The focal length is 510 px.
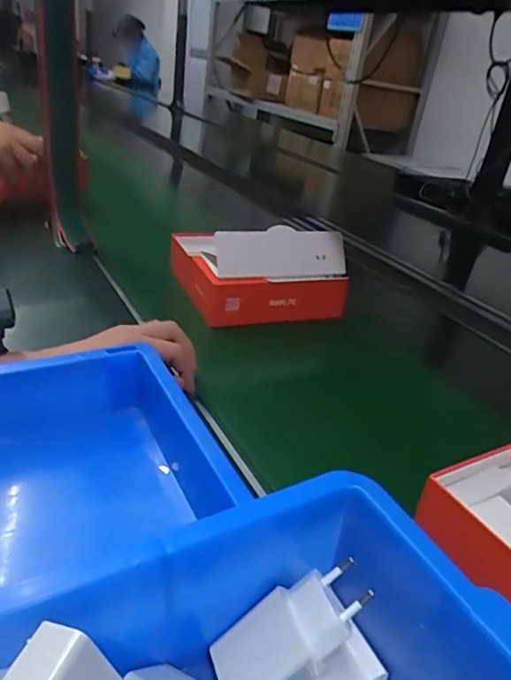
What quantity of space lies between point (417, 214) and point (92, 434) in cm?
128.7

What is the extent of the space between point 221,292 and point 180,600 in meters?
0.403

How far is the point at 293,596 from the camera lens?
247 millimetres

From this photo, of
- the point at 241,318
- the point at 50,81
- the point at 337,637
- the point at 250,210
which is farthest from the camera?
the point at 250,210

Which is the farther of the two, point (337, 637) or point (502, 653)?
point (337, 637)

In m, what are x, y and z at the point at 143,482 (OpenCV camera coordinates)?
(-0.077, 0.098, 0.353)

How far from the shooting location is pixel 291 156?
200.1cm

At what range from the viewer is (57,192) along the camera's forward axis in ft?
2.464

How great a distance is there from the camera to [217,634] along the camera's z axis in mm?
251

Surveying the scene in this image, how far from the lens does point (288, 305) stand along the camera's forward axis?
24.87 inches

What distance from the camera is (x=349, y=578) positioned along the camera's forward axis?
0.262m

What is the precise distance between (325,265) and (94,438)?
0.368 metres

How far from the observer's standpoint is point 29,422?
386 mm

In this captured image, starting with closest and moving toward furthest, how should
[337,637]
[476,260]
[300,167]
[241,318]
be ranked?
1. [337,637]
2. [241,318]
3. [476,260]
4. [300,167]

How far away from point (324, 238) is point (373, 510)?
17.79 inches

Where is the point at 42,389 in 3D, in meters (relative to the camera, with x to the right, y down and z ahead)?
(-0.159, 0.037, 0.385)

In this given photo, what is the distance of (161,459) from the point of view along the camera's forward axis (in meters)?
0.375

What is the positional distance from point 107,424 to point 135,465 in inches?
2.18

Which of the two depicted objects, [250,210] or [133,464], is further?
[250,210]

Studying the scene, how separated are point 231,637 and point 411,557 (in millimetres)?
96

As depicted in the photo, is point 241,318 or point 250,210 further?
point 250,210

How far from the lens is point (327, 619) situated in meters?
0.233

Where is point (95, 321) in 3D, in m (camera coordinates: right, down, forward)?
(-0.173, -0.020, 0.556)
